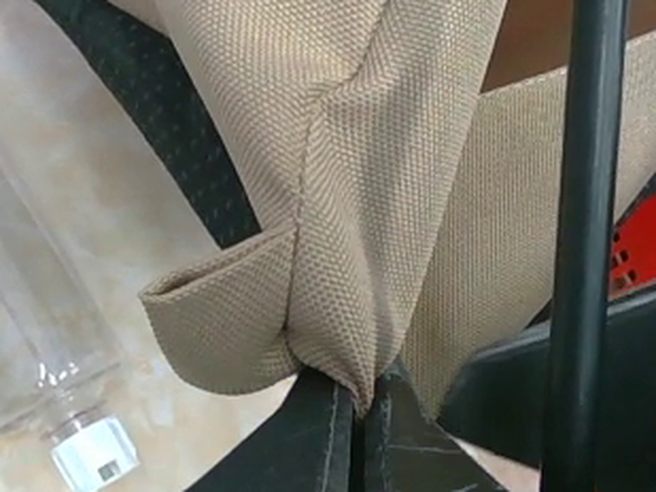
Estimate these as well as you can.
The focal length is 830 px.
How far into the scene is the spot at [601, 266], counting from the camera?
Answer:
Roughly 10.5 centimeters
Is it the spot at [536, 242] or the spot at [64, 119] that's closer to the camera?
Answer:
The spot at [536, 242]
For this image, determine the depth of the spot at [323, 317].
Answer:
Roughly 11.5 centimeters
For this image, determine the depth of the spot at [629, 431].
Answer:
Roughly 12.1 centimeters
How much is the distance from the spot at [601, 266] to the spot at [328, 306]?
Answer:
Roughly 3.7 centimeters
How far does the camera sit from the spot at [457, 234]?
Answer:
Roughly 16.7 centimeters
